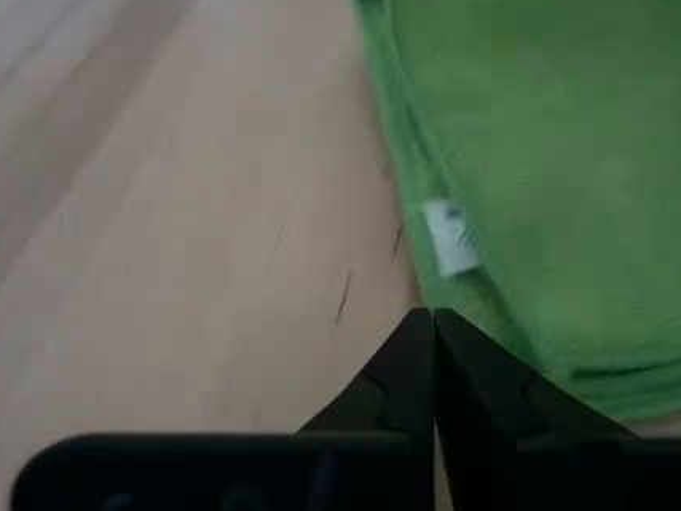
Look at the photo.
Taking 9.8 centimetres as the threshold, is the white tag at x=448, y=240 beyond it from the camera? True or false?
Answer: True.
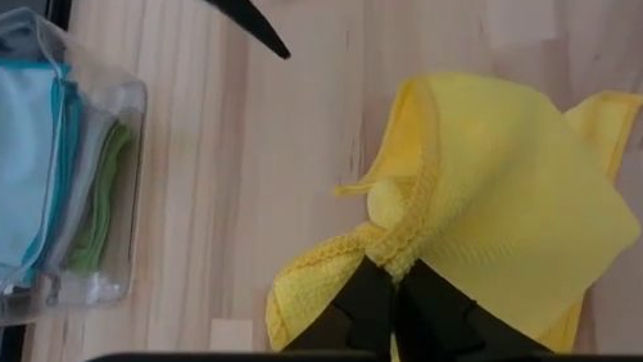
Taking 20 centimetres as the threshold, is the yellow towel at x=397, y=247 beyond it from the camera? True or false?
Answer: False.
